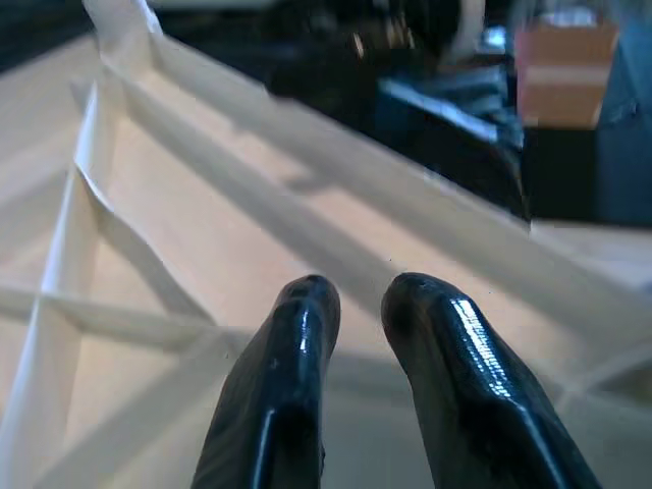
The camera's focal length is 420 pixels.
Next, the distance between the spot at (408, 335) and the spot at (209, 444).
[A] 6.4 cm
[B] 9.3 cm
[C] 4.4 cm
C
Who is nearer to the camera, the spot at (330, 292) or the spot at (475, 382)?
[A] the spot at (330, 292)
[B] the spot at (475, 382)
B
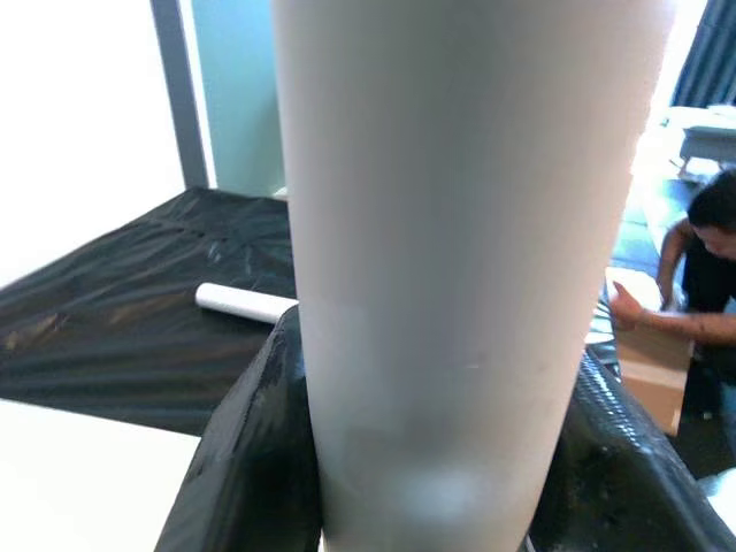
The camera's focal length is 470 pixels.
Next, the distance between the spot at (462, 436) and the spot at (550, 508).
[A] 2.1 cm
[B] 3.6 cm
A
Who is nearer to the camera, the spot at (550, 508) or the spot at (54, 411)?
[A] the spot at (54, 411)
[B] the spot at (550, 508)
B
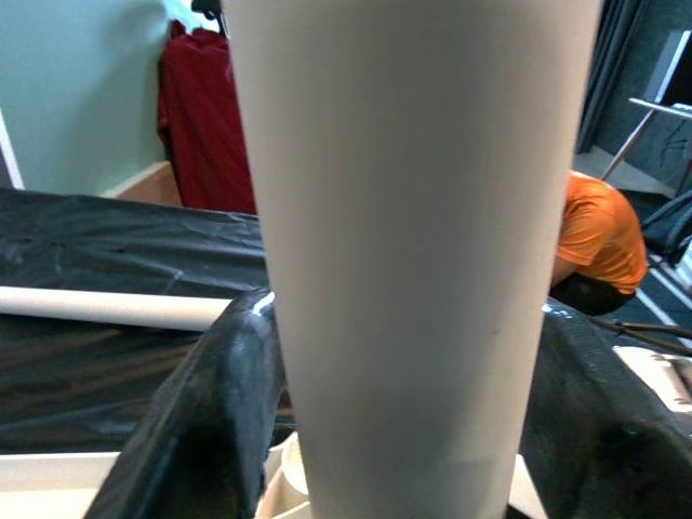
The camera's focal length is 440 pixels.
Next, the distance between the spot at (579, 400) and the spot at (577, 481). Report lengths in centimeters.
1.2 cm
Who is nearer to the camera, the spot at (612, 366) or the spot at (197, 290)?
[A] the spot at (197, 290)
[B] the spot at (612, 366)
B
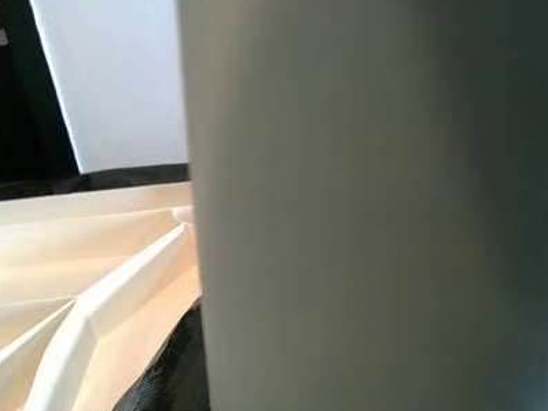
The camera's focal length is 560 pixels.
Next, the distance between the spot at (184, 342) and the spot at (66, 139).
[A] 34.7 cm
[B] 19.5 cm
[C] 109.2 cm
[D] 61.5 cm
D
